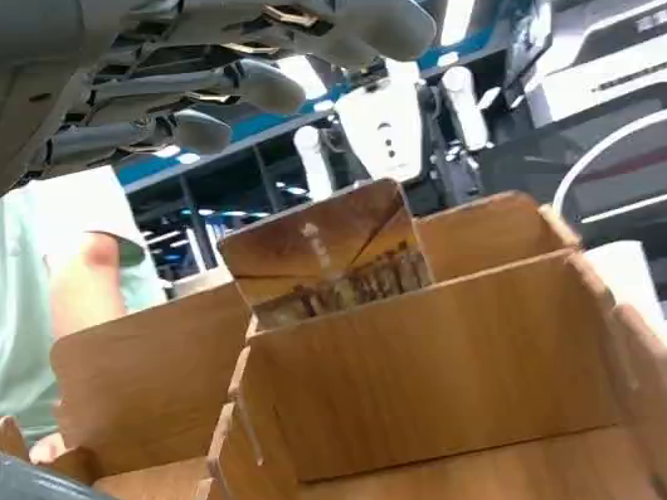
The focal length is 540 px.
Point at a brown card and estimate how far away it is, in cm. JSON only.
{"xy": [329, 257], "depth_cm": 15.0}
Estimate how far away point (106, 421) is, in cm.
20.8
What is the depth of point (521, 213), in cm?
16.5
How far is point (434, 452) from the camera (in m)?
0.16
